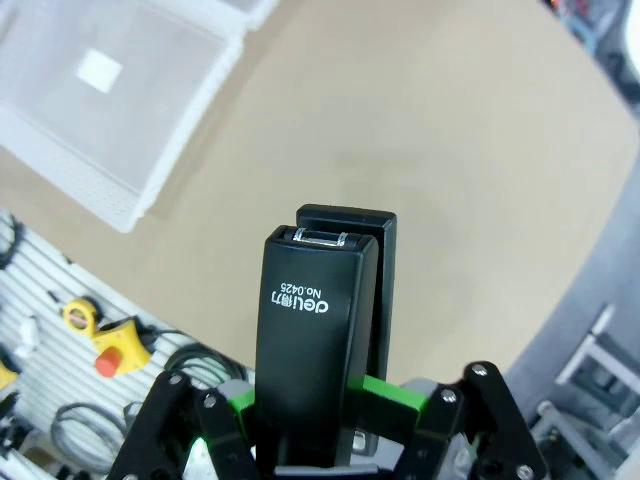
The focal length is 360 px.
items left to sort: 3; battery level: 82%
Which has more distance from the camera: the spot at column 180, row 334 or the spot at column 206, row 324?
the spot at column 180, row 334
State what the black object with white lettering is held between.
It is held between the jaws of the gripper.
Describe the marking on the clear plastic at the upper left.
It has a plain white, roughly square patch on it.
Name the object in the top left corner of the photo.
A clear plastic container
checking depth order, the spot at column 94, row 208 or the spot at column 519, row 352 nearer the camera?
the spot at column 94, row 208
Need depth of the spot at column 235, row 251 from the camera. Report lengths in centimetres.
38.5 cm
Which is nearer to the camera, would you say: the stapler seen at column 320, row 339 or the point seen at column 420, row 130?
the stapler
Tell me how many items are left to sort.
3 items
